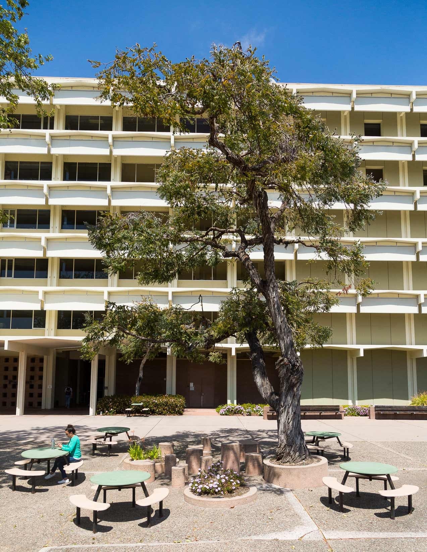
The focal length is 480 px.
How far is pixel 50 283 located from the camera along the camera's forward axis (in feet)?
92.2

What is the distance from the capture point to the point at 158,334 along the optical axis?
1327cm

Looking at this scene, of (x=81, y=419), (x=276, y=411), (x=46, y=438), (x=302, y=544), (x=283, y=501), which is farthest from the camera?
(x=81, y=419)

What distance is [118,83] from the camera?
35.6 ft

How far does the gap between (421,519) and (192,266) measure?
26.9 ft

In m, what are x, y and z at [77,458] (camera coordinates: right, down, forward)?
(-3.10, 4.17, 10.99)

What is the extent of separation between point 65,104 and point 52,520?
2610cm

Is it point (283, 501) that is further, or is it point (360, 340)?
point (360, 340)

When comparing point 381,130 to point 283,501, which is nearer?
point 283,501

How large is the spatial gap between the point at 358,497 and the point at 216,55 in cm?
988

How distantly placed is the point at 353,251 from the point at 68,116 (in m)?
23.3

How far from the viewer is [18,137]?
2814 centimetres

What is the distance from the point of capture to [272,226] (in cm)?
1283

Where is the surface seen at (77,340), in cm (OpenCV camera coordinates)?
(-611, 292, 2162)

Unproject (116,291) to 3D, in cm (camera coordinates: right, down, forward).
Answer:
(-542, 89, 2678)

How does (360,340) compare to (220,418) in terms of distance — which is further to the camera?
(360,340)

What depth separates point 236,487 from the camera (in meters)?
9.36

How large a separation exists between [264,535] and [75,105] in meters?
28.0

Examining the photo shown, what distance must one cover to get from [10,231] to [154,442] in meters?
18.4

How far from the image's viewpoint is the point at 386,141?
94.7 ft

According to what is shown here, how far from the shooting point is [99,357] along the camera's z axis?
28953 millimetres

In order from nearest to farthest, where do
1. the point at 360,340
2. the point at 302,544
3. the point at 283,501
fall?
the point at 302,544 → the point at 283,501 → the point at 360,340

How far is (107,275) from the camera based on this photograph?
93.7 ft
